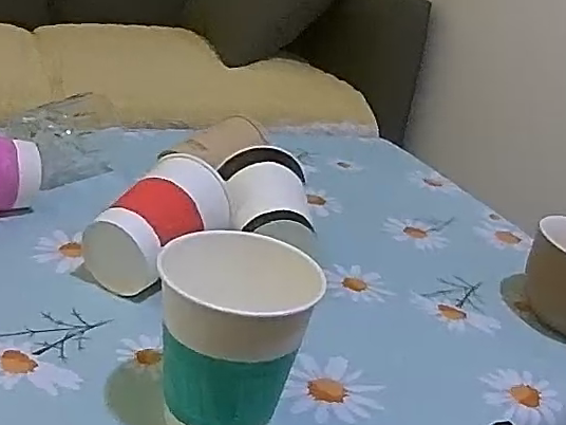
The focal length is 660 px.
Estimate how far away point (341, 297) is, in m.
0.458
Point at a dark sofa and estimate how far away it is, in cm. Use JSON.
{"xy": [38, 6], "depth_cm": 135.7}
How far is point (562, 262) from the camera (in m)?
0.421
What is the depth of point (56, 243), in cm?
46.8
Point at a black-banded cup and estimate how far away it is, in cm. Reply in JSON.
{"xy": [270, 197], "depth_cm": 45.4}
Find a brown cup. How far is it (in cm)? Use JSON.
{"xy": [214, 140], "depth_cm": 54.9}
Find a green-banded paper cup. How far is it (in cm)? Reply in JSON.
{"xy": [234, 347], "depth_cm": 26.7}
